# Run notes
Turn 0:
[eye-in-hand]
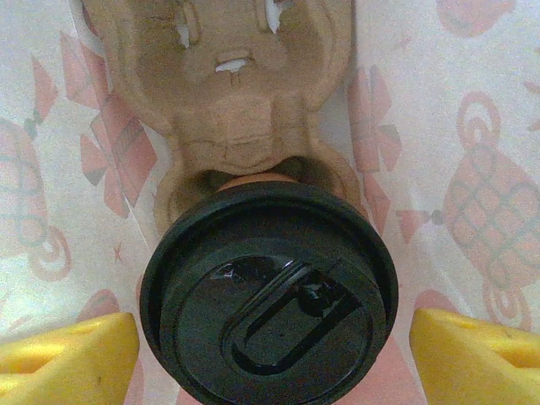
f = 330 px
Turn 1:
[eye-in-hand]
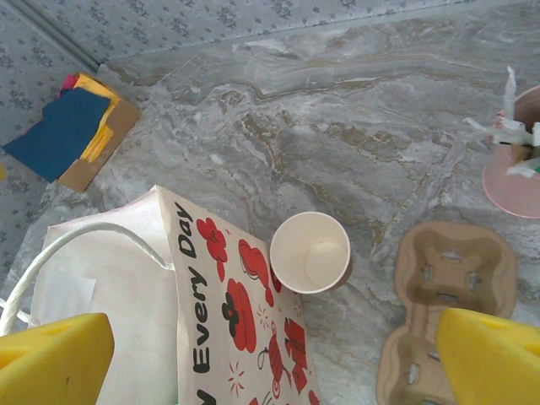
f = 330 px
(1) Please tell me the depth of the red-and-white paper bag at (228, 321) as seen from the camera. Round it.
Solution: ~23 cm
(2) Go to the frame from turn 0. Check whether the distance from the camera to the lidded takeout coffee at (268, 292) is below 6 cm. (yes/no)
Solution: no
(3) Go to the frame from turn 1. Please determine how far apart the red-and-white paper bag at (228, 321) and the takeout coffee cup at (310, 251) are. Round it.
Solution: ~23 cm
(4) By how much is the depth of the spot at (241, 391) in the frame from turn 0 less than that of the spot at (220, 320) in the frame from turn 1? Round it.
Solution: 11 cm
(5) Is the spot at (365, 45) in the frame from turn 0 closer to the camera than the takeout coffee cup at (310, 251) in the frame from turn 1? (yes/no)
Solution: yes
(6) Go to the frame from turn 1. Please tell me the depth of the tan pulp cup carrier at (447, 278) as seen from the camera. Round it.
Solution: ~37 cm
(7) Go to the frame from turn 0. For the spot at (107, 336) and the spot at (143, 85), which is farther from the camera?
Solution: the spot at (143, 85)
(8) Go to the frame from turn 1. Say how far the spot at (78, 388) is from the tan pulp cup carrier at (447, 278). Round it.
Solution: ~38 cm
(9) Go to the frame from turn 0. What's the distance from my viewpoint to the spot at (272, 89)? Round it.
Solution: ~15 cm
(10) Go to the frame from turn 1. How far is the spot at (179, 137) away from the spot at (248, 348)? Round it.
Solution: ~47 cm
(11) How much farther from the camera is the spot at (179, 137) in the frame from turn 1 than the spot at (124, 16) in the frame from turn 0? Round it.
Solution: 49 cm
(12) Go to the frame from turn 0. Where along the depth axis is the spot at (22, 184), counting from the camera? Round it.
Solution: ~9 cm
